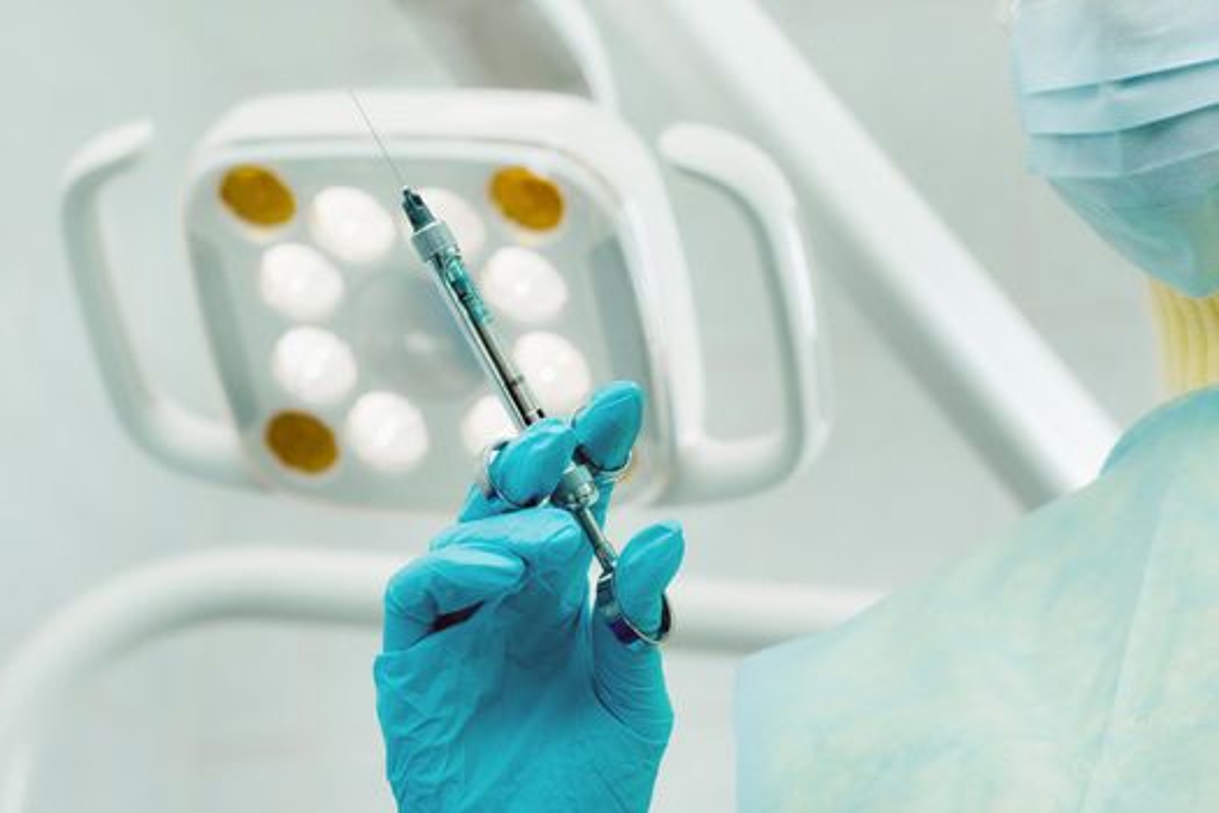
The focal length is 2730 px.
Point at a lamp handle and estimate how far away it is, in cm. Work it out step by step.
Pixel: (112, 331)
Endpoints: (75, 159), (196, 475)
Size in pixels = √((196 − 75)² + (475 − 159)²) = 338 px
Real size ≈ 13.6 cm
Depth = focal length × real size ÷ size in pixels = 2730 × 13.6 ÷ 338 = 109.8 cm
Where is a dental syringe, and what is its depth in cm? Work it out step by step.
Pixel: (523, 407)
Endpoints: (407, 189), (648, 639)
Size in pixels = √((648 − 407)² + (639 − 189)²) = 510 px
Real size ≈ 16.1 cm
Depth = focal length × real size ÷ size in pixels = 2730 × 16.1 ÷ 510 = 86.2 cm
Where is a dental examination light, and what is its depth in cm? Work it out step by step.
Pixel: (384, 321)
Endpoints: (77, 279), (816, 314)
Size in pixels = √((816 − 77)² + (314 − 279)²) = 740 px
Real size ≈ 28.4 cm
Depth = focal length × real size ÷ size in pixels = 2730 × 28.4 ÷ 740 = 104.8 cm
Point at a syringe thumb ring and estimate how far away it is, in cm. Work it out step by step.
Pixel: (625, 621)
Endpoints: (597, 591), (662, 639)
Size in pixels = √((662 − 597)² + (639 − 591)²) = 81 px
Real size ≈ 2.7 cm
Depth = focal length × real size ÷ size in pixels = 2730 × 2.7 ÷ 81 = 91.0 cm
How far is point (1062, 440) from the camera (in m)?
1.081
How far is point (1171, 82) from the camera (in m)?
0.850
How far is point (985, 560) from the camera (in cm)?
89.5
